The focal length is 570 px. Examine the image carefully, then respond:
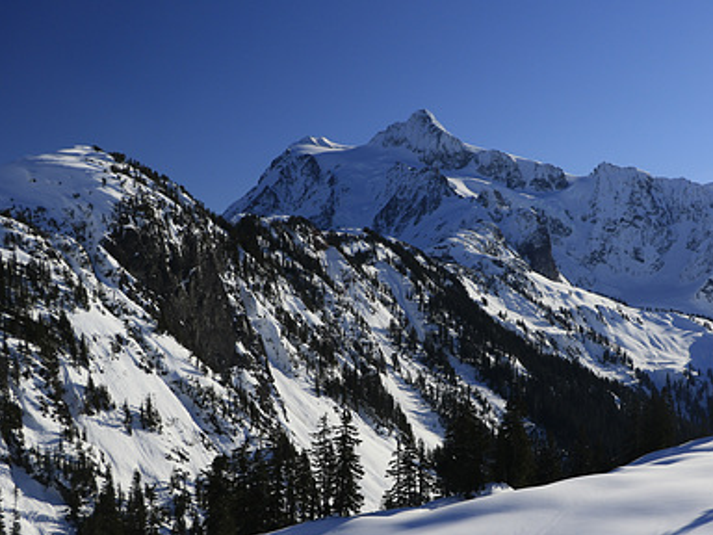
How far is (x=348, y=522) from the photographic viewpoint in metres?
36.5

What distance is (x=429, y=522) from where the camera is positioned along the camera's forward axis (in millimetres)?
34113

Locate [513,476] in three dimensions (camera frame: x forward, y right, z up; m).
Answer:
(51.60, 14.92, -19.77)

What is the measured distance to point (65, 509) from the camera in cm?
6998

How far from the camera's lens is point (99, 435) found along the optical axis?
8286cm

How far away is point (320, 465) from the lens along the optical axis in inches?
1943

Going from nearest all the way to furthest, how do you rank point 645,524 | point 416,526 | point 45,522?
point 645,524 → point 416,526 → point 45,522

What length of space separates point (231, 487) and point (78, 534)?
22938 mm

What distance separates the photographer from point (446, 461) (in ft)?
167

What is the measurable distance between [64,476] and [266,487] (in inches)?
1397

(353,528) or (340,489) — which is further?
(340,489)

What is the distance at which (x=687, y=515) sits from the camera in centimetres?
2908

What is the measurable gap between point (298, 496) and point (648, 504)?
109 ft

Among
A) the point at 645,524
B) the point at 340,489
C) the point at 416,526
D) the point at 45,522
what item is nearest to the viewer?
the point at 645,524

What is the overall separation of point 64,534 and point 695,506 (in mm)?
64584

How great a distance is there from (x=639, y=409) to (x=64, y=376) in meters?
78.3

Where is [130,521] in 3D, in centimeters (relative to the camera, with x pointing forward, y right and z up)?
(5718, -2085, -2420)

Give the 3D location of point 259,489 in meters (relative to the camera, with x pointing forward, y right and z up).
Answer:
(50.86, -8.11, -19.41)

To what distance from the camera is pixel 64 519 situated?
226 feet

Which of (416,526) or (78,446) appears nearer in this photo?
(416,526)

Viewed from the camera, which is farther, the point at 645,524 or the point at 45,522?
the point at 45,522

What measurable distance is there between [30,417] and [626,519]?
73067 millimetres

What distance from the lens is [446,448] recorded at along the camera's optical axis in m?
51.7
